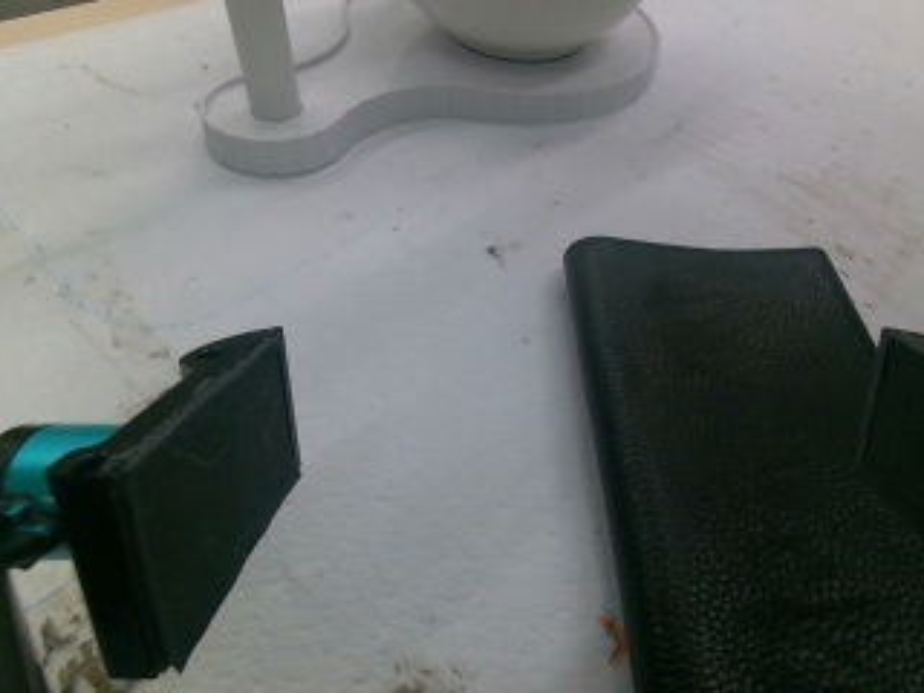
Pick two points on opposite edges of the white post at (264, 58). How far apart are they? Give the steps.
Real size ≈ 2.0 cm
Endpoints: (240, 64), (290, 52)
Apparent size = sqrt((290 - 240)^2 + (64 - 52)^2) = 51 px
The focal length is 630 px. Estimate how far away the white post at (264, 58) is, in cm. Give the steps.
Depth = focal length * real size / apparent size = 630 * 2.0 / 51 = 24.7 cm
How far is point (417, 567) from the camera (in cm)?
15.1
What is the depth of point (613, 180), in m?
0.28
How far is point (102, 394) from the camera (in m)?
0.17
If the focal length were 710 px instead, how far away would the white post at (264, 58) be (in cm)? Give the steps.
Depth = focal length * real size / apparent size = 710 * 2.0 / 51 = 27.8 cm
